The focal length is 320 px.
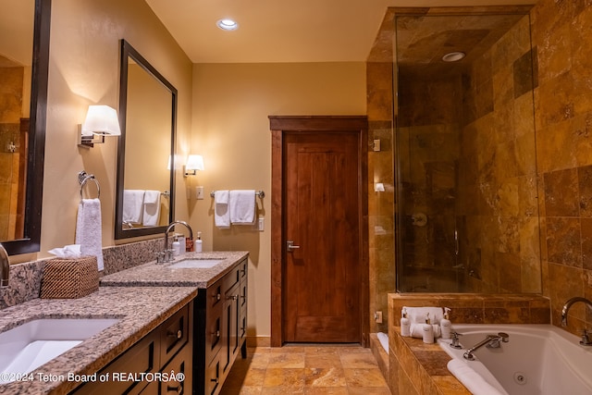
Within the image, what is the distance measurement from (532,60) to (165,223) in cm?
287

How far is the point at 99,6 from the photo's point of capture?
1.70 meters

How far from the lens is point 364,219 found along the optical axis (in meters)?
2.95

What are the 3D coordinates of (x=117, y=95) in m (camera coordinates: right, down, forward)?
(-1.06, -0.60, 1.88)

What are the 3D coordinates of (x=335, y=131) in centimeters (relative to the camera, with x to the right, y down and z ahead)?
(38, -63, 304)

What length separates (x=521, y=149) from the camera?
2234 millimetres

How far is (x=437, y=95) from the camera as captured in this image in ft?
9.64

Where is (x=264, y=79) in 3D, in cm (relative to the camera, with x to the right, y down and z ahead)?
(-31, -116, 309)

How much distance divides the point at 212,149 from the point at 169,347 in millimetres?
2126

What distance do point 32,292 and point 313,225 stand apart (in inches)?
85.2

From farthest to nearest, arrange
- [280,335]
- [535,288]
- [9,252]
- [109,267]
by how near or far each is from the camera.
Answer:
1. [280,335]
2. [535,288]
3. [109,267]
4. [9,252]

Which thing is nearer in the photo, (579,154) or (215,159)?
(579,154)

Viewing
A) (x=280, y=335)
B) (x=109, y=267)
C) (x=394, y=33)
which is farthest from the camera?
(x=280, y=335)

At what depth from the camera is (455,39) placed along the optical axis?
254 centimetres

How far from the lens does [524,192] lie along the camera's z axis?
2.19 metres

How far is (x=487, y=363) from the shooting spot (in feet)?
5.67

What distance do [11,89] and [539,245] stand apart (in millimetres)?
2867

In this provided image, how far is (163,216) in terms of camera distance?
244 cm

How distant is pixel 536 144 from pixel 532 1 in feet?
3.14

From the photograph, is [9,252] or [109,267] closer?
[9,252]

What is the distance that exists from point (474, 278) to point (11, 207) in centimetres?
285

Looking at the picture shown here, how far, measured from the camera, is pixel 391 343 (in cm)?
204
